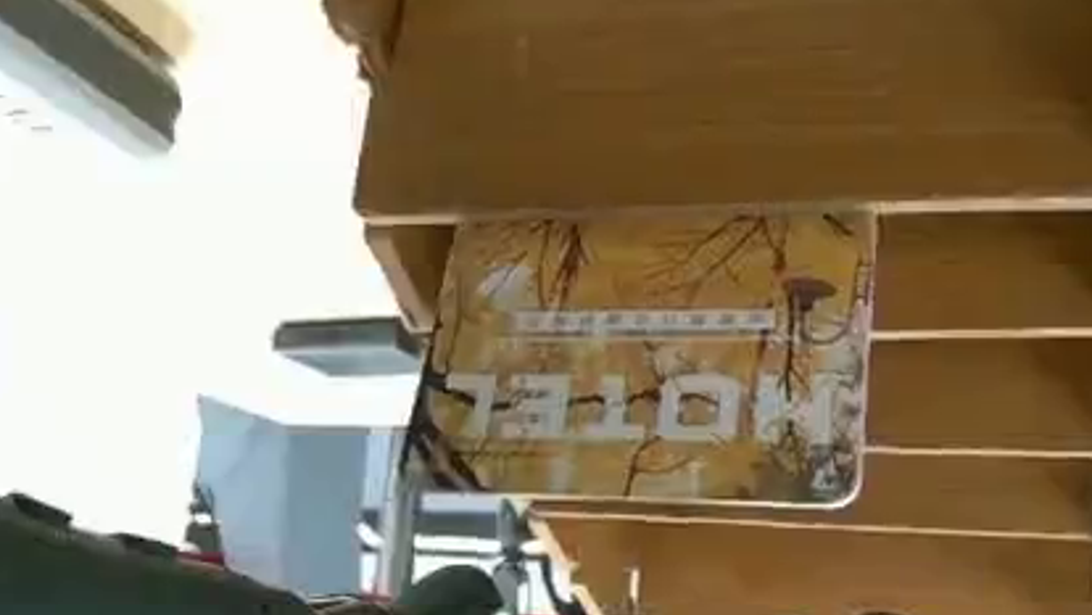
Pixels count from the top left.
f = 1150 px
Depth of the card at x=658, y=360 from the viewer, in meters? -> 0.132 m
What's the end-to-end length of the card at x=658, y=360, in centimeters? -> 5.2 cm
